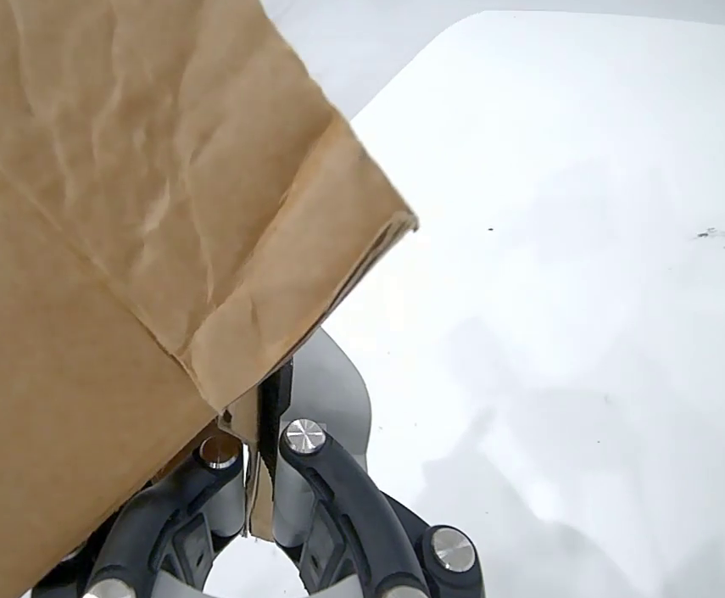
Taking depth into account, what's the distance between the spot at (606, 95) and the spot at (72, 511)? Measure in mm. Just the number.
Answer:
370
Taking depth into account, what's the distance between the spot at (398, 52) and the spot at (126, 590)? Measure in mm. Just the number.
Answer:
2331
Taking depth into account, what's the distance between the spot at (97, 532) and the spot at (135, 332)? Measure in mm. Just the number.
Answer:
45
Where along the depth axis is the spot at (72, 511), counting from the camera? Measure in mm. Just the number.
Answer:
60
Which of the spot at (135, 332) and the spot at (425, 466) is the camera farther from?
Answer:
spot at (425, 466)
